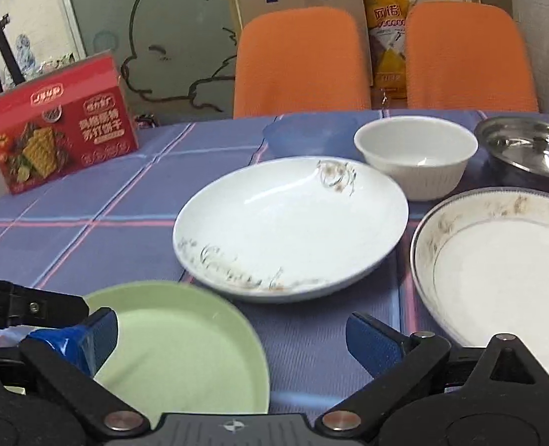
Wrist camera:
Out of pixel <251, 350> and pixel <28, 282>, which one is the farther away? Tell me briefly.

Pixel <28, 282> is the more distant one.

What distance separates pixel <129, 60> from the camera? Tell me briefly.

155.2 cm or so.

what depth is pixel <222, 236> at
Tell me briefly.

30.7 cm from the camera.

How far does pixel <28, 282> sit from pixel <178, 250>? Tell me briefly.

Just about 17.2 cm.

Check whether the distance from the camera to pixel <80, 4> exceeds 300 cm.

no

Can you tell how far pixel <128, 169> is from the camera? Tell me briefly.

Its depth is about 48.3 cm.

